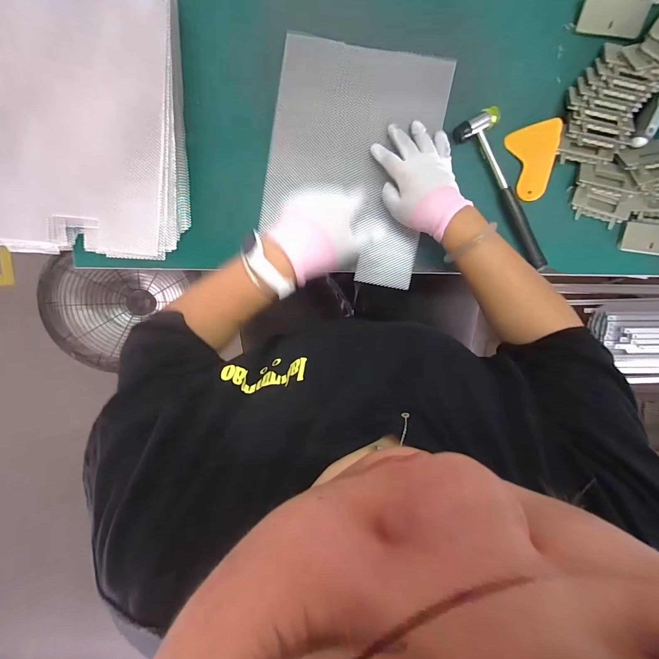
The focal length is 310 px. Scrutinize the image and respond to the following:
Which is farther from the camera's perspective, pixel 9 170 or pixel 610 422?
pixel 9 170

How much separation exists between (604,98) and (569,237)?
0.19 meters

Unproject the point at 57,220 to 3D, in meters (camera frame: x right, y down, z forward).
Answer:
(-0.392, -0.156, 0.452)

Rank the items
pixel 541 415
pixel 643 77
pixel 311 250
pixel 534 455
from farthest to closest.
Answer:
pixel 643 77, pixel 311 250, pixel 541 415, pixel 534 455

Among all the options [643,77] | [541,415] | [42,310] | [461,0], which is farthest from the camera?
[42,310]

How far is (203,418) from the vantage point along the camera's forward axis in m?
0.26

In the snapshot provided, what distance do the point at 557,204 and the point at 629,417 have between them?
0.35 m

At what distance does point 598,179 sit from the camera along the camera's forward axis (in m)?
0.46

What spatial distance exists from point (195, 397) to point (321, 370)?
0.383ft

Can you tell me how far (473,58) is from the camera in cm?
47.6

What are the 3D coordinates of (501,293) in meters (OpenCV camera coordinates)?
(0.207, -0.043, 0.377)

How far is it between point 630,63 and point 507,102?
149mm

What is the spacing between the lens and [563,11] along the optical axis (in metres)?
0.43

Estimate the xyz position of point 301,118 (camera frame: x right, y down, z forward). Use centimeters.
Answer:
(-4.3, -31.9, 47.4)

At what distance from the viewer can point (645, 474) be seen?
22.2cm

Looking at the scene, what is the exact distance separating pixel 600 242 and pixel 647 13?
30.0 centimetres

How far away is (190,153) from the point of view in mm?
480

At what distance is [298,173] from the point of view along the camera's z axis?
48.8 centimetres

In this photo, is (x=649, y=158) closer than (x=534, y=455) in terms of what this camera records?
No

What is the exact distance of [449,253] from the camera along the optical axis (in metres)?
0.43

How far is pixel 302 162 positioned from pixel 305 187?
37 millimetres

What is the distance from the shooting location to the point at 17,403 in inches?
67.52

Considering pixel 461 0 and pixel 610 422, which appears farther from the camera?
pixel 461 0
